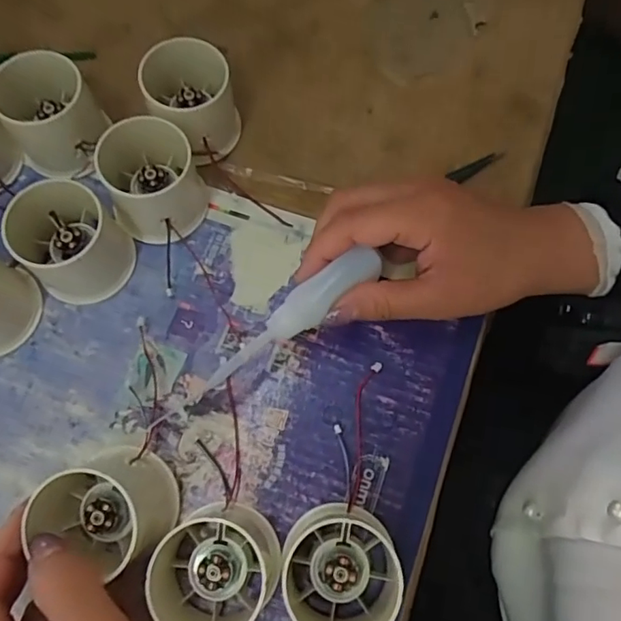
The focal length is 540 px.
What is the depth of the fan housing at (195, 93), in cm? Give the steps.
Endpoints: (164, 40), (209, 163)
Real size ≈ 8.0 cm
Apparent size = √((209 - 164)² + (163 - 40)²) = 131 px
Distance from the camera = focal length · real size / apparent size = 540 · 8.0 / 131 = 33.0 cm
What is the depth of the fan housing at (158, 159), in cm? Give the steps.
Endpoints: (132, 116), (183, 237)
Real size ≈ 7.6 cm
Apparent size = √((183 - 132)² + (237 - 116)²) = 131 px
Distance from the camera = focal length · real size / apparent size = 540 · 7.6 / 131 = 31.3 cm
